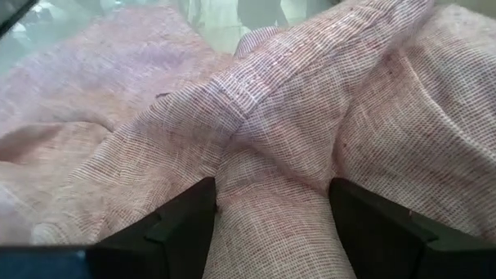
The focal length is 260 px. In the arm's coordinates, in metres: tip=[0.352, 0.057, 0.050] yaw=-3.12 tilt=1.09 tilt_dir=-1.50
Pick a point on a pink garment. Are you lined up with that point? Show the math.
Pink garment: pixel (364, 98)
Spot straight below the gripper: (276, 192)
Error right in the image ≈ 0.034 m
Error up in the image ≈ 0.020 m
Image right, in the arm's axes = (cos(yaw), sin(yaw)) = (cos(-3.12), sin(-3.12)) = (-1.000, -0.022)
Image up, in the arm's axes = (-sin(yaw), cos(yaw)) = (0.022, -1.000)
Move = error right × image right + error up × image up = 0.034 × (-1.000, -0.022) + 0.020 × (0.022, -1.000) = (-0.034, -0.021) m
Target = tip + move = (0.352, 0.057) + (-0.034, -0.021) = (0.318, 0.036) m
Distance to move = √((-0.034)² + (-0.021)²) = 0.040 m
Lined up (within 0.02 m)? 0.040 ≥ 0.02, so no
